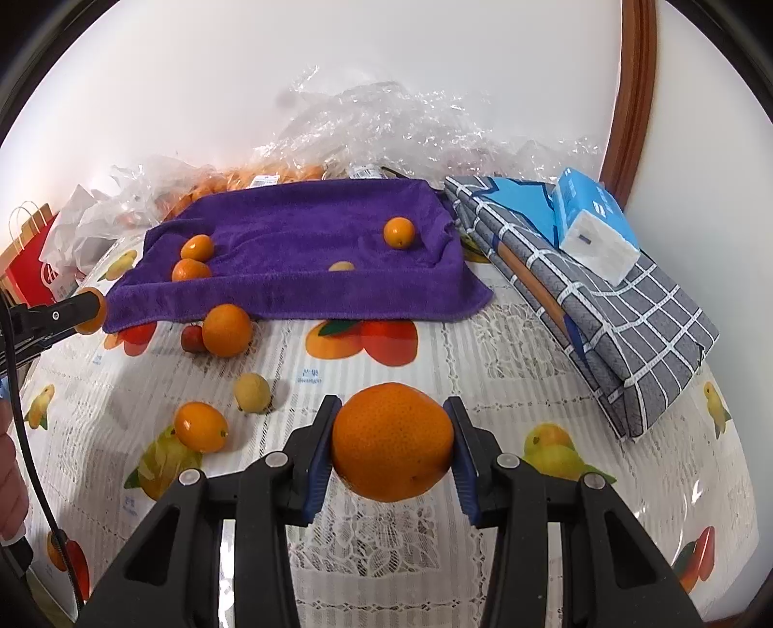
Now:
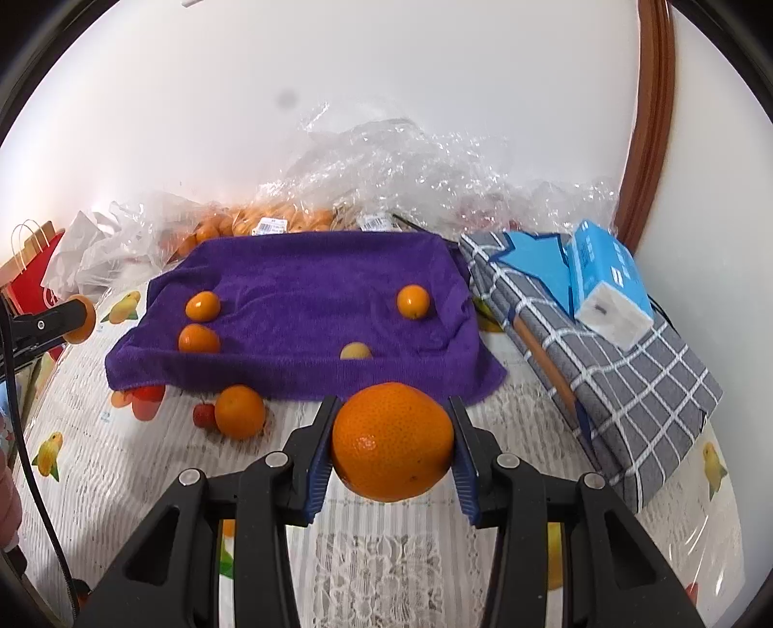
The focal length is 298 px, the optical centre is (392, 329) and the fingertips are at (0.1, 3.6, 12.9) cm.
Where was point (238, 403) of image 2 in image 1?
[225, 319]
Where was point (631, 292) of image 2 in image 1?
[615, 224]
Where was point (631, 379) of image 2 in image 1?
[622, 309]
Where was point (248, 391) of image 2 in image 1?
[235, 308]
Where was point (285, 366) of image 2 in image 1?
[273, 281]
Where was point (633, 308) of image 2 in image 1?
[618, 238]
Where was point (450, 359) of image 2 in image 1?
[434, 270]
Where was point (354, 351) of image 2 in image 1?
[340, 267]
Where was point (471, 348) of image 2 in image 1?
[455, 262]
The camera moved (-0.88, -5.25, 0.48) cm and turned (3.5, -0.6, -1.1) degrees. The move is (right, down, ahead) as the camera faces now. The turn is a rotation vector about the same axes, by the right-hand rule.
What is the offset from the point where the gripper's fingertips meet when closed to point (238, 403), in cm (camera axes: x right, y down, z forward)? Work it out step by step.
Same point in image 1: (225, 319)
Lens distortion: too large to triangulate
Estimated depth ≈ 18.9 cm
Right of the camera ≈ -11.0 cm
Down from the camera ≈ 5.4 cm
From the fingertips = (right, down, depth) - fingertips = (-11.0, 5.4, 18.9) - (0.1, 3.6, 12.9) = (-11.1, 1.8, 6.0) cm
Between the fingers? no
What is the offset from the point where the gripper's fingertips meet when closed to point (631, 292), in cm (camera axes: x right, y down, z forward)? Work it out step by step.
Same point in image 1: (615, 224)
Lens distortion: too large to triangulate
Estimated depth ≈ 22.6 cm
Right of the camera ≈ 24.0 cm
Down from the camera ≈ -3.6 cm
From the fingertips = (right, down, depth) - fingertips = (24.0, -3.6, 22.6) - (0.1, 3.6, 12.9) = (23.9, -7.2, 9.7) cm
Between the fingers? no
